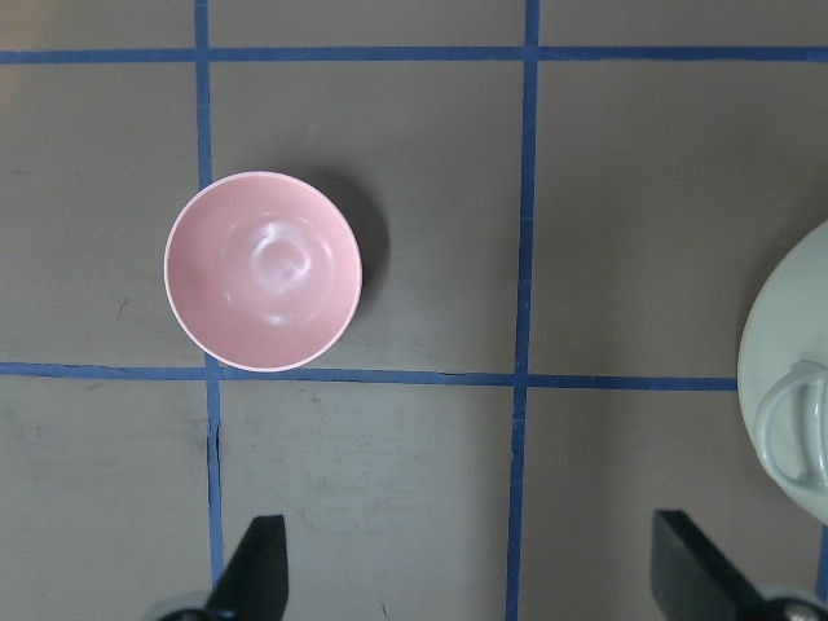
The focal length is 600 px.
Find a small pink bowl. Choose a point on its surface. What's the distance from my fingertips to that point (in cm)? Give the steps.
Where the fingertips would meet: pixel (464, 527), depth ≈ 16.0 cm
Small pink bowl: pixel (263, 265), depth ≈ 44.9 cm
Forward = object depth - fingertip depth = 44.9 - 16.0 = 28.9 cm
Right of the fingertips ≈ -12.8 cm
Down from the fingertips ≈ -9.3 cm
Straight-line distance = √(forward² + right² + down²) = √(28.9² + (-12.8)² + (-9.3)²) = 32.9 cm
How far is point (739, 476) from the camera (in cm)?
45.7
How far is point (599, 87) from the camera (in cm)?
42.8
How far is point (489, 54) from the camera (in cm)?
43.0
